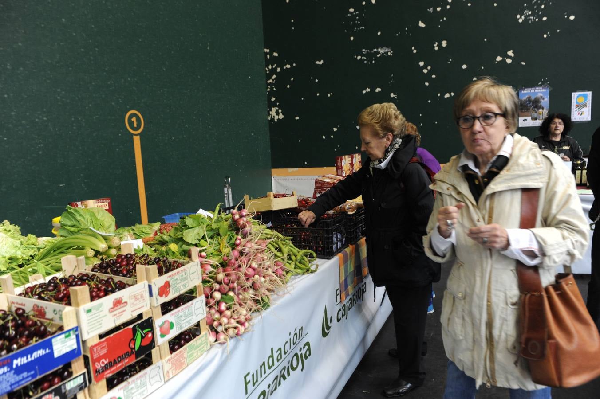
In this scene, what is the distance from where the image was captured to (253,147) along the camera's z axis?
6707 millimetres

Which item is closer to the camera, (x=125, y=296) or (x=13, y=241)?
(x=125, y=296)

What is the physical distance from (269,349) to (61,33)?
11.2 feet

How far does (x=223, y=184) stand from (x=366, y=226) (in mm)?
3754

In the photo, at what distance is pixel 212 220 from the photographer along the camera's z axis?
2.18 m

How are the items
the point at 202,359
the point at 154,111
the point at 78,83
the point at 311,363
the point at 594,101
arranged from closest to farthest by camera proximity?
the point at 202,359 < the point at 311,363 < the point at 78,83 < the point at 154,111 < the point at 594,101

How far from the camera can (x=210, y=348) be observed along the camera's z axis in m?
1.49

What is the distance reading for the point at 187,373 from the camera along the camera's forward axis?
1.32 m

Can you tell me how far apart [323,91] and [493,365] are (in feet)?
19.1

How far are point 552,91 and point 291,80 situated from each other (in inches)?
159

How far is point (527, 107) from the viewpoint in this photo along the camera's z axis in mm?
5699

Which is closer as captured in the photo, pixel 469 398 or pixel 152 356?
pixel 152 356

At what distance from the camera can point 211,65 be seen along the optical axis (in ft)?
18.2

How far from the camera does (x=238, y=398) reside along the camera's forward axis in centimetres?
158

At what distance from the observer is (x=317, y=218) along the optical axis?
2727mm

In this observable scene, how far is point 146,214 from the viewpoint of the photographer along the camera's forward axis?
4.49 metres

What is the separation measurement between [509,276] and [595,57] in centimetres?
565

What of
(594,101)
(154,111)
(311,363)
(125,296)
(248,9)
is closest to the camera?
(125,296)

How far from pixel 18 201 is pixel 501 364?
364 centimetres

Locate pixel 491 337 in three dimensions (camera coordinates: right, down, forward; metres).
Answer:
(0.70, 0.50, 1.42)

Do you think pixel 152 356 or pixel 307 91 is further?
pixel 307 91

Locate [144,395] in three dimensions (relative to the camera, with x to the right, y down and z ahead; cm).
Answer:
(-48, 61, 120)

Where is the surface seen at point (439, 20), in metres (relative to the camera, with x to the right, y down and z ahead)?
(2.12, -2.72, 5.89)
